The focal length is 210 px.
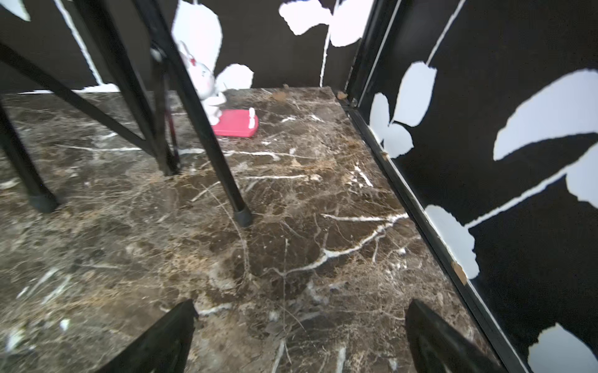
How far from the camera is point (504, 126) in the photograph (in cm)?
23.6

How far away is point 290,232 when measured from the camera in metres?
0.243

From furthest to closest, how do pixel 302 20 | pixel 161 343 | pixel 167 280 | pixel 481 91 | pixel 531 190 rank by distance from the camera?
1. pixel 302 20
2. pixel 481 91
3. pixel 531 190
4. pixel 167 280
5. pixel 161 343

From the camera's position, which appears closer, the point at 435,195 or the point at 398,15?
the point at 435,195

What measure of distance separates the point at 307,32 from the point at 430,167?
300 mm

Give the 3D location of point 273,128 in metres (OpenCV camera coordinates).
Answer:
(-0.036, -0.095, 0.340)

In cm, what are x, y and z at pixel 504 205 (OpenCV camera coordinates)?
(24.4, 1.5, 24.4)

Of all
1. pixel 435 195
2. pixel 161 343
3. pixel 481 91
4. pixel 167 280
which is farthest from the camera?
pixel 435 195

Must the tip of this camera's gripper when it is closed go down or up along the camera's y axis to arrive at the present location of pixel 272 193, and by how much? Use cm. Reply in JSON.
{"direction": "up", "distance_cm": 4.8}

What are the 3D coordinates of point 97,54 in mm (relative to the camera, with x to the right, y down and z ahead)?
(-310, -199, 326)

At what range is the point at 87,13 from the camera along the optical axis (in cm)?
13.6

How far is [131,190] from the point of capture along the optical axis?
9.59 inches

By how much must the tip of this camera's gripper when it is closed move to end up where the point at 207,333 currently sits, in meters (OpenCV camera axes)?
(-0.077, 0.063, 0.085)

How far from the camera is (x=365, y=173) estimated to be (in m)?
0.314

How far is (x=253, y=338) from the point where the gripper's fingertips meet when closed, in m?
0.117

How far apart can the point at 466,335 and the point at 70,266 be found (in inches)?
15.10

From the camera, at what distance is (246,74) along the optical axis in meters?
0.398

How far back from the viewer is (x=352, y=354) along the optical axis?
18.7 centimetres

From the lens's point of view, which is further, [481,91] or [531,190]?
[481,91]

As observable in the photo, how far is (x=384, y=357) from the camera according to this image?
0.618ft

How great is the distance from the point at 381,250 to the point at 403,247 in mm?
29

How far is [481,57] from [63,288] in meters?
0.487

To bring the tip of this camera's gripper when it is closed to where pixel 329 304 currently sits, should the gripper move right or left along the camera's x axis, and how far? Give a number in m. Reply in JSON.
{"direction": "right", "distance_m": 0.032}

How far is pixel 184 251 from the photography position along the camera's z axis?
0.214 meters

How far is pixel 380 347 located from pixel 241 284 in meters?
0.140

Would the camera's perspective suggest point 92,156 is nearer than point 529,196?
No

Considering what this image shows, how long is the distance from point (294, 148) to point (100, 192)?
0.242 meters
